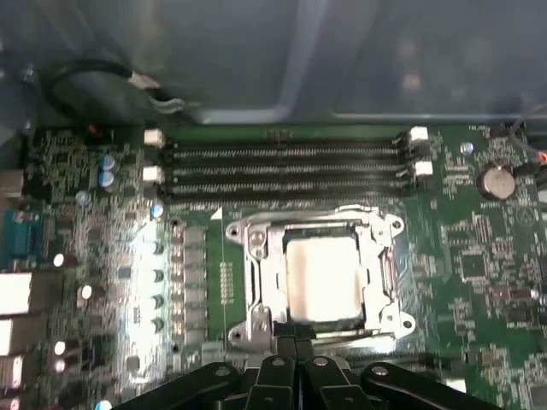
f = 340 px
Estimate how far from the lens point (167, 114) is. About 0.190 meters from the camera.
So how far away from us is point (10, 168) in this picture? Estimated at 0.176 meters.
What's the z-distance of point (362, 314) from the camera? About 0.185 meters from the camera.
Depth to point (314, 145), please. Estimated at 0.204 meters.
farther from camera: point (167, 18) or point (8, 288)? It's point (8, 288).
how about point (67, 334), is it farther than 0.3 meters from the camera no
